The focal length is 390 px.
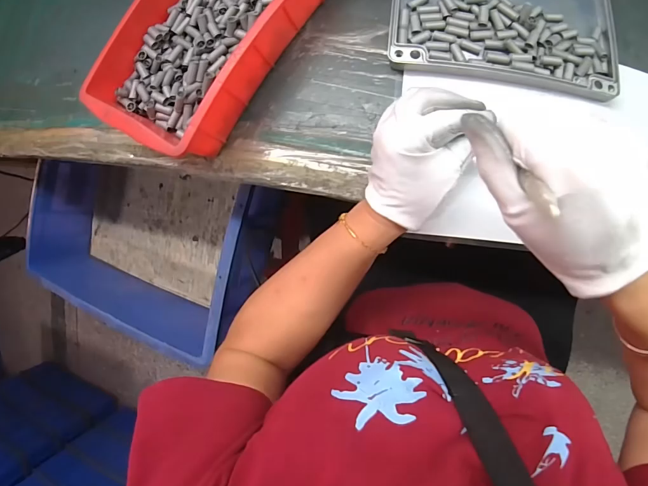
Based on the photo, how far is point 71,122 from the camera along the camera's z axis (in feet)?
1.460

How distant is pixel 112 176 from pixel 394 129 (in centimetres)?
83.9

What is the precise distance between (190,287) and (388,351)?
65.7 centimetres

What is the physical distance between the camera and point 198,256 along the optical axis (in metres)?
0.799

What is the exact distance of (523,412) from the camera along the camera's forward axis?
0.195 meters

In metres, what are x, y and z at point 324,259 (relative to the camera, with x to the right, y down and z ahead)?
(0.001, 0.014, 0.328)

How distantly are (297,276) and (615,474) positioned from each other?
289 millimetres

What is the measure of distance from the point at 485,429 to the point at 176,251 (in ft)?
2.466

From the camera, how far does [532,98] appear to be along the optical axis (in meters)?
0.317

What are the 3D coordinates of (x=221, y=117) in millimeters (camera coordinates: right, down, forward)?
(-99, -119, 346)

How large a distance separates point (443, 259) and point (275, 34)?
78.7 cm

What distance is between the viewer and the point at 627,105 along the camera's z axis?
0.955ft

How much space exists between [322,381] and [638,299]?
0.187m

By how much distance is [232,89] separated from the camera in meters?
0.333

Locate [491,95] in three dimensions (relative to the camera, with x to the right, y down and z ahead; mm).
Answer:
(151, -144, 326)

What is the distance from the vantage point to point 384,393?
206mm

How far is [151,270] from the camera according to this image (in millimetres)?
832

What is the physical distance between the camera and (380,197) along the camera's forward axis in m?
0.298
